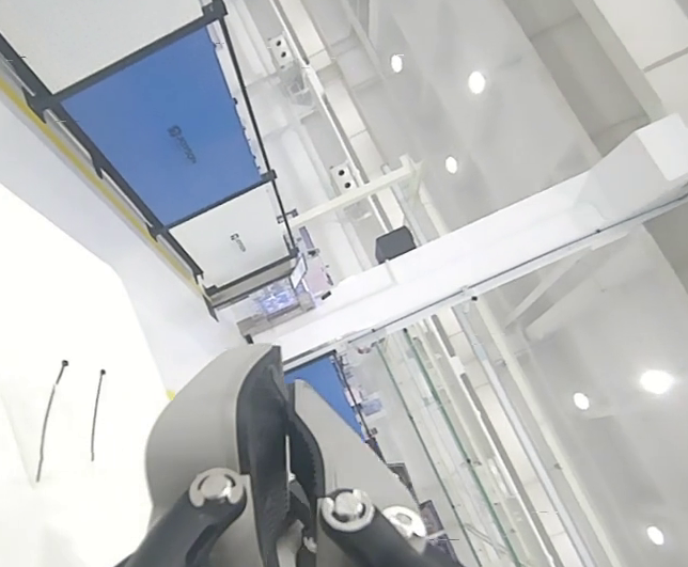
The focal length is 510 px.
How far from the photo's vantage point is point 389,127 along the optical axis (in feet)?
15.802

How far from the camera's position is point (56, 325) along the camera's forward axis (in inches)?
19.72

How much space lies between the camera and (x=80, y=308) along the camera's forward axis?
581 millimetres

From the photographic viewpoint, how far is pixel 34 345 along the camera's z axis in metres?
0.445

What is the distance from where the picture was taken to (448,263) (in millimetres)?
2675

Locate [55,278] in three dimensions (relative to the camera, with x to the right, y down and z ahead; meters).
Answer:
(-0.328, -0.009, 0.544)

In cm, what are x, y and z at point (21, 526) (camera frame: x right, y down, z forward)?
(-23.6, 17.6, 31.9)

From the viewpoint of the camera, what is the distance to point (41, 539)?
13.08 inches

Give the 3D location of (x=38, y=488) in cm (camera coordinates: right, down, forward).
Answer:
(-24.5, 16.2, 35.7)

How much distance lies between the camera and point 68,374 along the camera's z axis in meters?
0.483

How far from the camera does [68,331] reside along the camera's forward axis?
1.719 feet

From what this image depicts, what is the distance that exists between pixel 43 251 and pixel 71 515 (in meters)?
0.302

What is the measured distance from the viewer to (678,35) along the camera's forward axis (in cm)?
243.2
